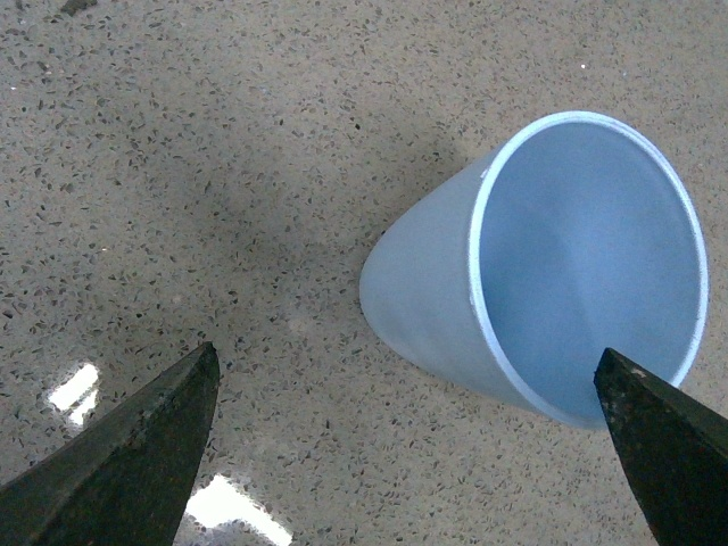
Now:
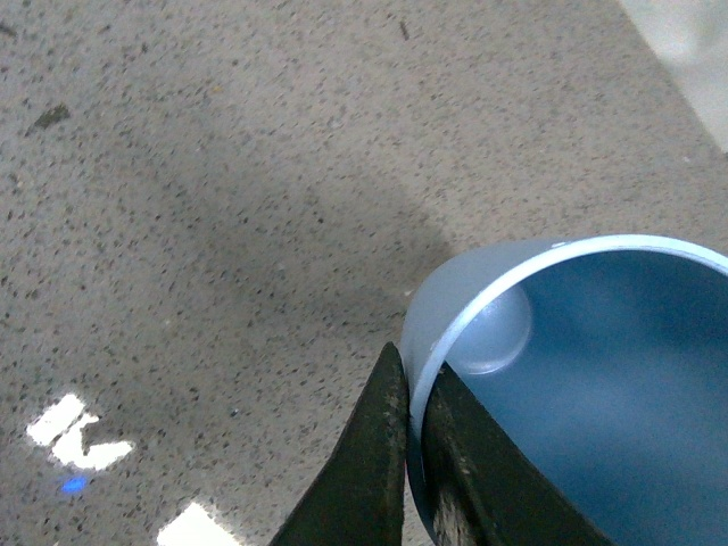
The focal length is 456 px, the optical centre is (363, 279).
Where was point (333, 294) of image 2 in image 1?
[373, 201]
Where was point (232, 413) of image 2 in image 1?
[273, 317]
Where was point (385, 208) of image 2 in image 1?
[424, 116]
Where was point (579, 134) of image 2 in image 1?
[622, 50]
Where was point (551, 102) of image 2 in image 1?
[593, 15]
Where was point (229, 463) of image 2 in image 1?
[270, 368]
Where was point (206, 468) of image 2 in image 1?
[247, 372]
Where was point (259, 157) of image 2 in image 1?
[294, 55]
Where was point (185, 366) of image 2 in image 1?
[224, 267]
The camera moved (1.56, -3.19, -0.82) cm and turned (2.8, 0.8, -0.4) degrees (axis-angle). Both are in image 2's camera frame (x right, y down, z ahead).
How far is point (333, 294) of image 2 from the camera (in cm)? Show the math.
In image 1: (373, 201)
Lens distortion: small
Without the rotation = (373, 201) rotated by (-2.8, -0.8, 0.4) degrees = (367, 224)
Parallax in y = 224 - 294 = -70 px
Pixels from centre = 224 - 279 = -55 px
Depth = (focal length × move down - pixels from centre × move ahead) / parallax = (456 × (-3.19) - (-55) × (-0.82)) / (-70) = (-1454.64 - 45.1) / (-70) = -1499.74 / (-70) = 21.4 cm
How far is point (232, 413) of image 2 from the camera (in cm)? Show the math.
In image 1: (273, 317)
Lens distortion: small
Without the rotation = (273, 317) rotated by (-2.8, -0.8, 0.4) degrees = (266, 339)
Parallax in y = 339 - 413 = -74 px
Pixels from centre = 339 - 279 = 60 px
Depth = (focal length × move down - pixels from centre × move ahead) / parallax = (456 × (-3.19) - 60 × (-0.82)) / (-74) = (-1454.64 - (-49.2)) / (-74) = -1405.44 / (-74) = 19.0 cm
